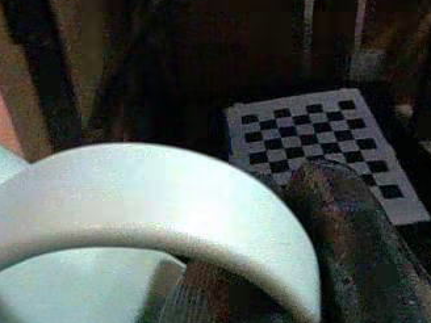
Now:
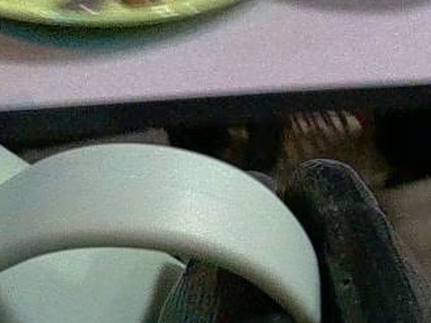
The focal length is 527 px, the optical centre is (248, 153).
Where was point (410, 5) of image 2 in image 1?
out of view
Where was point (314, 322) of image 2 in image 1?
on the gripper
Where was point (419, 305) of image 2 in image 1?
on the gripper
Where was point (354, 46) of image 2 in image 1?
out of view
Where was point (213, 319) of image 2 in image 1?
on the gripper
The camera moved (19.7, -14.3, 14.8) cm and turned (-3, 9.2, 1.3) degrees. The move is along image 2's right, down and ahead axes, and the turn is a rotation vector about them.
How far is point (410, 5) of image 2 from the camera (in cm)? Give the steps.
Match in image 1: out of view, so can't triangulate
Estimated depth ~ 29.8 cm
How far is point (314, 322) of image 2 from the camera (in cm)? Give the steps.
Match in image 1: it moves with the camera, so can't triangulate
Estimated depth ~ 6.4 cm
